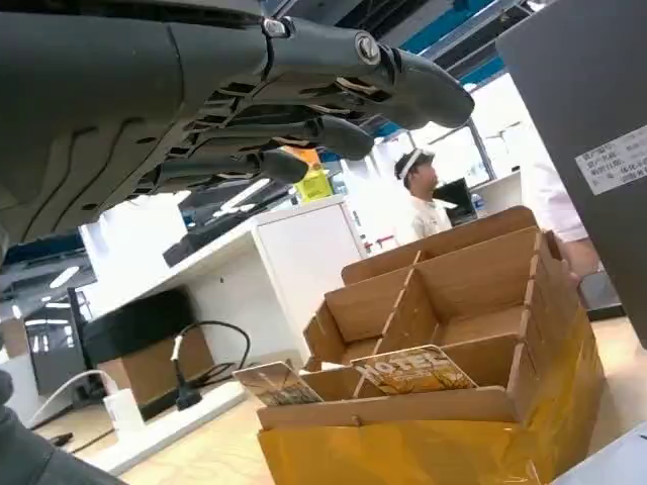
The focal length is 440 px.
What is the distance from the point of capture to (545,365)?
22.1cm

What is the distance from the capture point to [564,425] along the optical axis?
0.732ft

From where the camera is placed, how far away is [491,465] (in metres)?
0.194

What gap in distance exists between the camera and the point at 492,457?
19.2cm

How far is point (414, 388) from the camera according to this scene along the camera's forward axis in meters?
0.222

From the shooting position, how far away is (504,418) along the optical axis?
0.619ft

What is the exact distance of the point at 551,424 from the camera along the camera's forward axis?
0.686 feet

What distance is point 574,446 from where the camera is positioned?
23.0 cm

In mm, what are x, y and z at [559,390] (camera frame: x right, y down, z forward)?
(125, 78, 228)

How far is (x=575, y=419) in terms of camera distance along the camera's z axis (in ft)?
0.782
